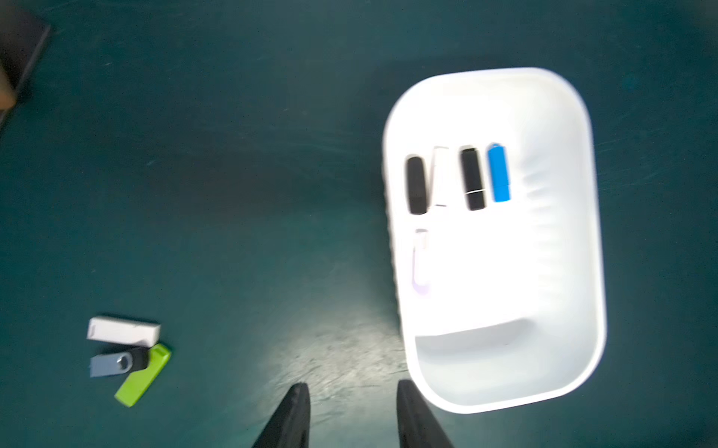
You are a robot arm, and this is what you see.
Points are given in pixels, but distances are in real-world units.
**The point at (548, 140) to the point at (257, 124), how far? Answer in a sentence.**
From the point at (548, 140) to the point at (257, 124) it is 26.6 cm.

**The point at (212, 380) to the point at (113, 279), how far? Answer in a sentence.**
From the point at (212, 380) to the point at (113, 279) it is 12.9 cm.

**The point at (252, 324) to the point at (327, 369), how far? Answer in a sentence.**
From the point at (252, 324) to the point at (327, 369) it is 8.6 cm.

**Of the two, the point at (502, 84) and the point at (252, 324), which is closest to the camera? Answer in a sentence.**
Looking at the point at (502, 84) and the point at (252, 324), what sits nearer the lens is the point at (502, 84).

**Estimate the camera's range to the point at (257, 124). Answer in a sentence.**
Seen from the camera, the point at (257, 124) lies at a depth of 24.0 cm.

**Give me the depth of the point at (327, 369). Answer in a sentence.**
From where the picture was taken, the point at (327, 369) is about 25.2 cm away.

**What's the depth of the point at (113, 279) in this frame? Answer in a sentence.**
From where the picture was taken, the point at (113, 279) is about 23.5 cm away.

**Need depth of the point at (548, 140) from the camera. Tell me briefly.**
The point at (548, 140) sits 22.2 cm from the camera.

